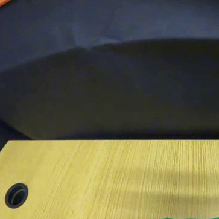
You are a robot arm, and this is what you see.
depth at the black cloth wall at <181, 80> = 227 mm
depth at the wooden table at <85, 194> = 239 mm
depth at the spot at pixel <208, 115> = 242 mm
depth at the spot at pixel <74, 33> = 237 mm
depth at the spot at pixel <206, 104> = 235 mm
